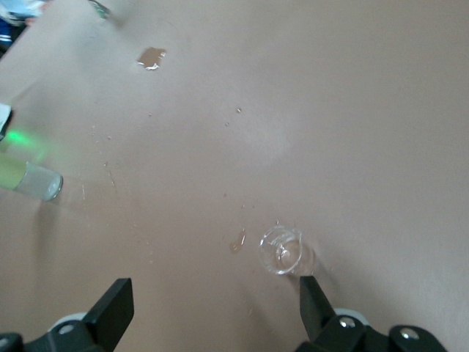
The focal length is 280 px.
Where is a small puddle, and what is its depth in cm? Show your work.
Position in the image: (152, 58)
Endpoints: (145, 68), (155, 47)
Size in pixels = sqrt((155 - 145)^2 + (68 - 47)^2) = 23 px
Physical size ≈ 6.1 cm
Depth = focal length * physical size / size in pixels = 280 * 6.1 / 23 = 74.3 cm
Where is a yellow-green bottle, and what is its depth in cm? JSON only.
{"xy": [29, 180], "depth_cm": 63.3}
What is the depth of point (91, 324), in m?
0.11
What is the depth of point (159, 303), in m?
0.42
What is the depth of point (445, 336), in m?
0.26
